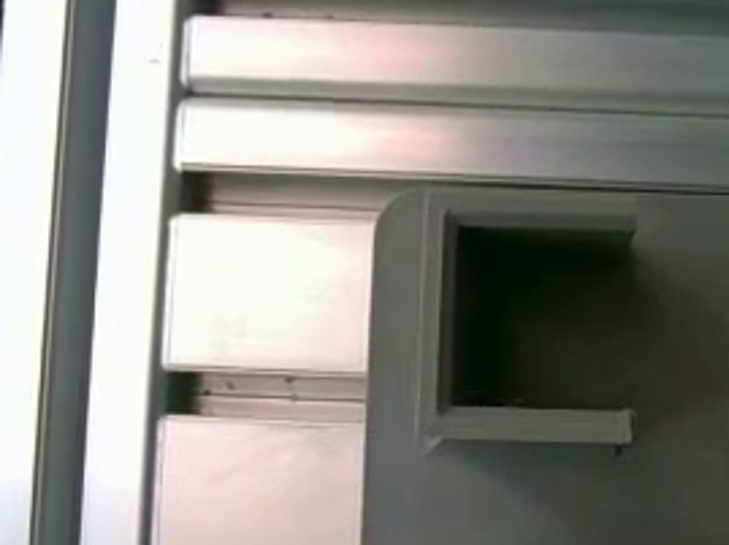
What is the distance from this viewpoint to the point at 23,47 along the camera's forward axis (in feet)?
0.768

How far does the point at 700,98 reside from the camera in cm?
21.1

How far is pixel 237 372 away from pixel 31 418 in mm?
41

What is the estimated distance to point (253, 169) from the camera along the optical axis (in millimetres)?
225

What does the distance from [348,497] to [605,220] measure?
78mm

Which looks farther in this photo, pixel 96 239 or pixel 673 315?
pixel 96 239

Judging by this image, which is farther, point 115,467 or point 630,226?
point 115,467

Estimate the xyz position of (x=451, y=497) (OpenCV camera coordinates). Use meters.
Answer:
(0.016, 0.042, 0.200)

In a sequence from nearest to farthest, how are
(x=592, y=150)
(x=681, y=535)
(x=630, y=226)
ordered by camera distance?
(x=630, y=226), (x=681, y=535), (x=592, y=150)

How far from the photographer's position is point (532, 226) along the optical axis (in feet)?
0.564

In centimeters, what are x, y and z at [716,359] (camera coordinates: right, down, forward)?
(6.6, 1.6, 19.6)

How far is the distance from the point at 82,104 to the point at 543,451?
117 millimetres

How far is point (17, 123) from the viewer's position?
0.232 meters

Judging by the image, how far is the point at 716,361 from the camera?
19.6 cm

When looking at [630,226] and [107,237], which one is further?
[107,237]

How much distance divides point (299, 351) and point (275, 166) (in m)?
0.037

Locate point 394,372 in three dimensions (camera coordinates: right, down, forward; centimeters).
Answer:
(0.6, 1.9, 20.7)

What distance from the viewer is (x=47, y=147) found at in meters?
0.230

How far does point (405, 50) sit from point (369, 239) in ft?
0.129

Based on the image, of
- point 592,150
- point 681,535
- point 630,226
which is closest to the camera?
point 630,226

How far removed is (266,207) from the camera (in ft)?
0.740

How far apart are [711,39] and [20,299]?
147mm

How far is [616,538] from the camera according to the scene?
0.194m
